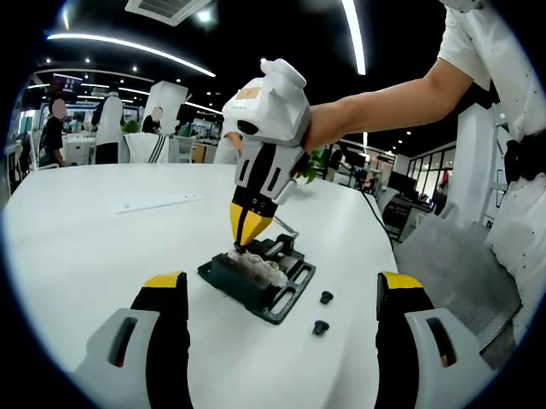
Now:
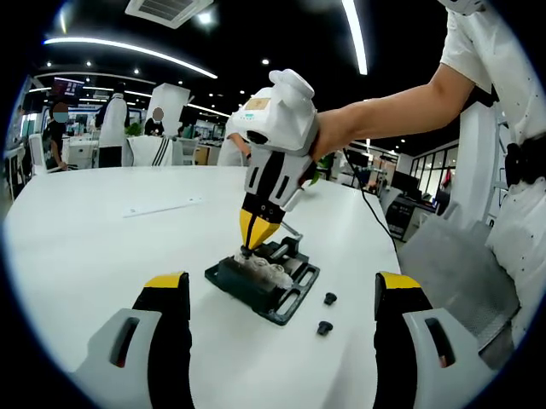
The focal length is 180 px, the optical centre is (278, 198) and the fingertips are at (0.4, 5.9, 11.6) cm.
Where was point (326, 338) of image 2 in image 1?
[323, 337]
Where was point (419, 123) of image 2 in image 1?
[413, 117]
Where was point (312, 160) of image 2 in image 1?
[305, 151]
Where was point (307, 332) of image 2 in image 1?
[303, 332]
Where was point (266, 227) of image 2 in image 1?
[258, 222]
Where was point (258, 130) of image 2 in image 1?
[249, 120]
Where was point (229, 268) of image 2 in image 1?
[222, 265]
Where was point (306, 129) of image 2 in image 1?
[298, 118]
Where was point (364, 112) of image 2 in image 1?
[357, 105]
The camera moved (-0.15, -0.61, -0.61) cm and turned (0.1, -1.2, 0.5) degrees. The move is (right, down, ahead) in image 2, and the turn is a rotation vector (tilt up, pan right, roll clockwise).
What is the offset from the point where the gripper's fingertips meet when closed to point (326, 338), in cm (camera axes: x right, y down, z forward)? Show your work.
Same point in image 1: (323, 337)
Lens distortion: too large to triangulate
Depth ~ 17.4 cm
Right of the camera ~ 6.2 cm
Down from the camera ~ 18.0 cm
From the fingertips = (right, down, depth) - fingertips = (6.2, 18.0, 17.4) - (0.4, 5.9, 11.6) = (5.8, 12.1, 5.8) cm
Would closing now pinch that exact spot? no
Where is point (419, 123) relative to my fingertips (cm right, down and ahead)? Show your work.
Same point in image 1: (413, 117)
Lens distortion: too large to triangulate
Depth ~ 17.3 cm
Right of the camera ~ 19.1 cm
Down from the camera ~ -10.1 cm
From the fingertips = (right, down, depth) - fingertips = (19.1, -10.1, 17.3) - (0.4, 5.9, 11.6) = (18.7, -16.0, 5.7) cm
Would closing now pinch that exact spot? no
